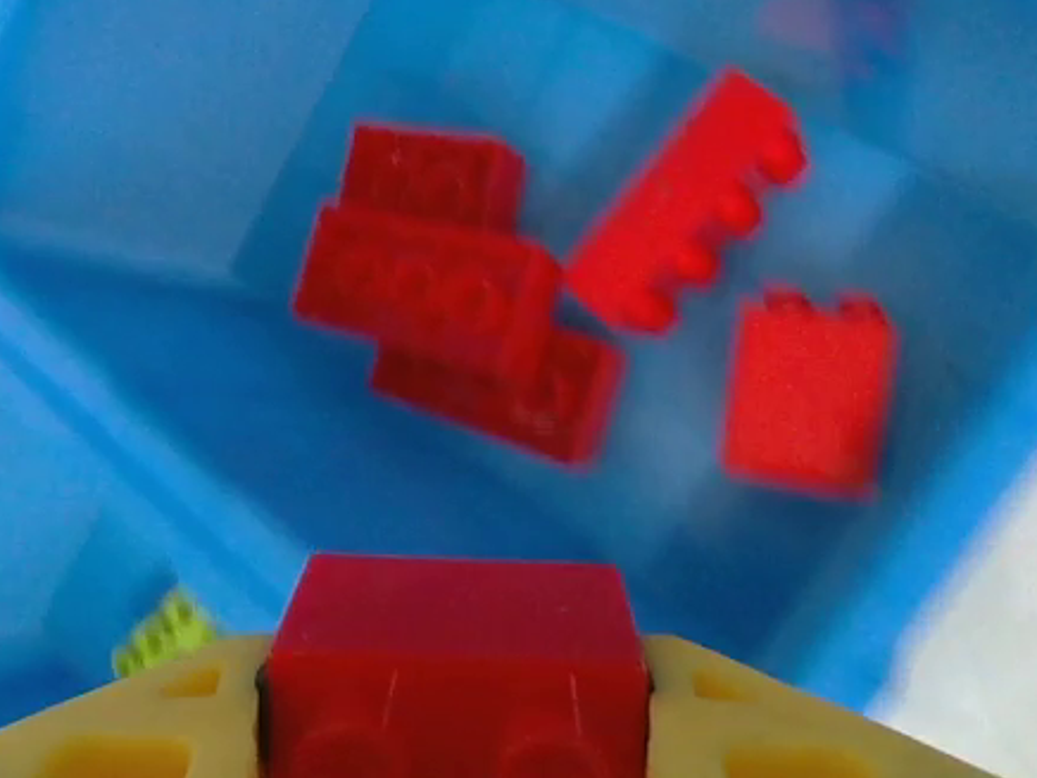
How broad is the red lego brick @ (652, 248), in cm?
Probably around 2.5 cm.
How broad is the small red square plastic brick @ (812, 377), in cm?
Probably around 3.2 cm.
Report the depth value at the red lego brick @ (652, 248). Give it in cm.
Close to 22.0 cm.
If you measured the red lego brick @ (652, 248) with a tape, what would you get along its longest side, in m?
Best guess, 0.063 m.
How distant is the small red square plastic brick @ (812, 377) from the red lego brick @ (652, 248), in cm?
It comes to 4.6 cm.
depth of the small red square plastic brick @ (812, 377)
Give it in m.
The small red square plastic brick @ (812, 377) sits about 0.202 m away.
